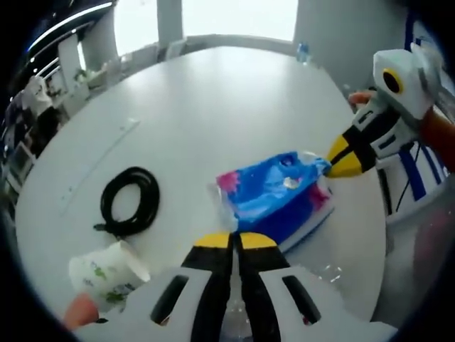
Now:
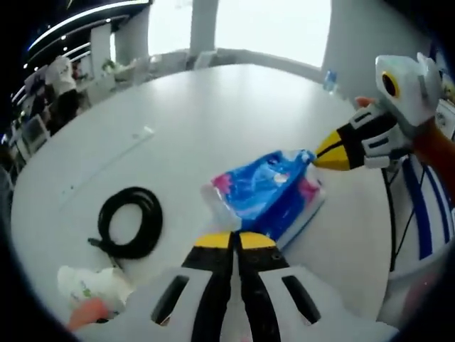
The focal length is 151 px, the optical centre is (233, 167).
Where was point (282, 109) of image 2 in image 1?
[255, 82]
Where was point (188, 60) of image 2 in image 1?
[159, 53]
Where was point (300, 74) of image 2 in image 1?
[272, 50]
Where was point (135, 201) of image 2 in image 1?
[133, 181]
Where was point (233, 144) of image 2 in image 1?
[212, 117]
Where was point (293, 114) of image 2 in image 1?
[267, 85]
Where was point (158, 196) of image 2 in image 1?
[153, 173]
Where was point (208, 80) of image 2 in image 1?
[182, 68]
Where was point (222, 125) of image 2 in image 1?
[200, 103]
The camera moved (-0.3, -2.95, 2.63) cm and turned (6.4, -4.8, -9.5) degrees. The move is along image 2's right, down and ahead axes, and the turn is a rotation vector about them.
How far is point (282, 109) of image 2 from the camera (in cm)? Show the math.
In image 1: (255, 82)
Lens distortion: too large to triangulate
Depth by eye ≈ 46.8 cm
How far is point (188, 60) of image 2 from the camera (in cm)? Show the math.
In image 1: (159, 53)
Lens distortion: too large to triangulate
Depth by eye ≈ 181.3 cm
